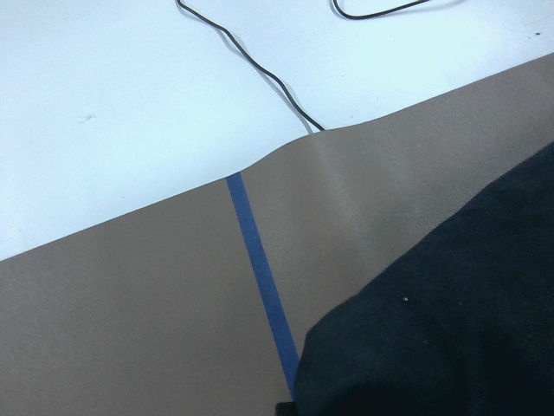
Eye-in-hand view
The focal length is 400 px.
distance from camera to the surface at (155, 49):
46.6 cm.
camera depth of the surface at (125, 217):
26.8 cm.
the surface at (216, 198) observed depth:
26.0 cm.
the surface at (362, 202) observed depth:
24.1 cm.
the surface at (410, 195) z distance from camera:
23.7 cm.
